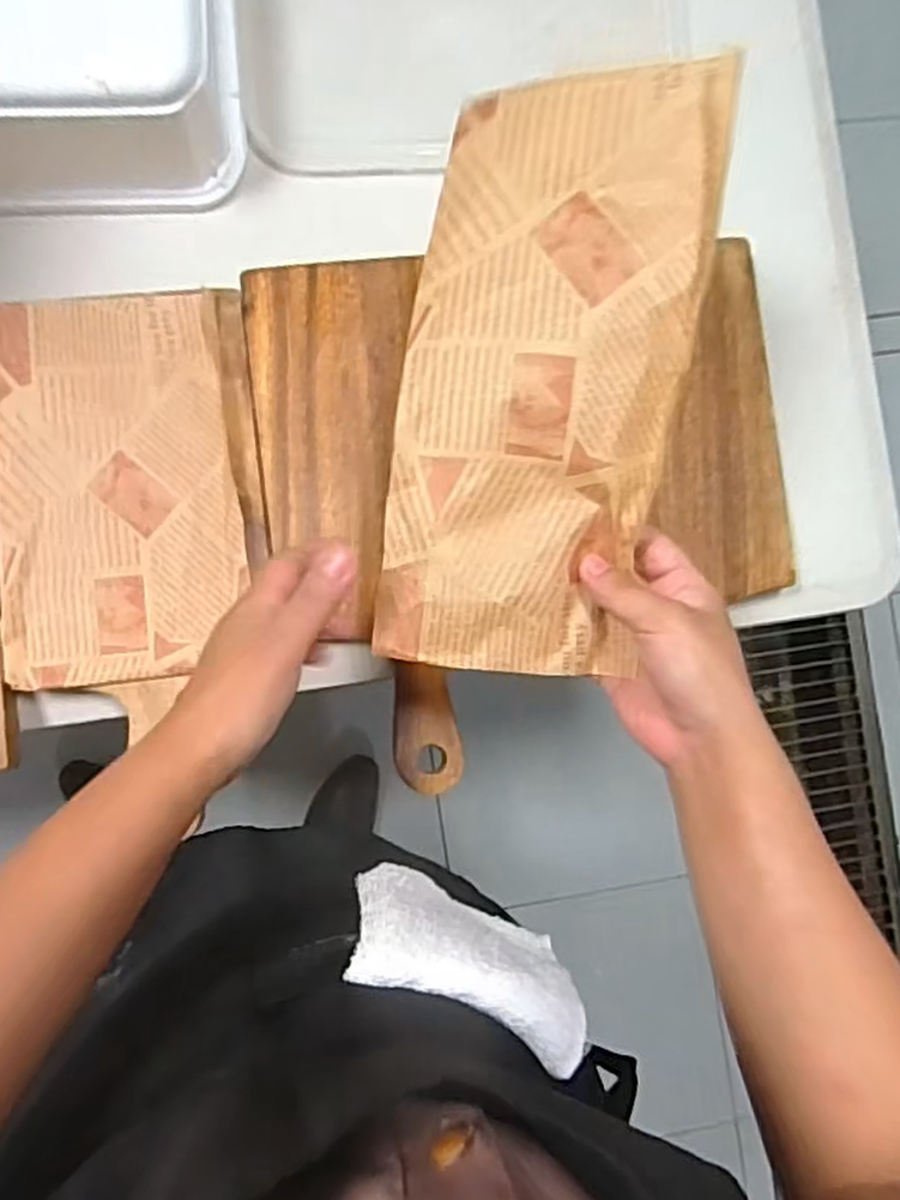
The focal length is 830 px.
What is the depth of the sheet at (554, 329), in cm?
41.5
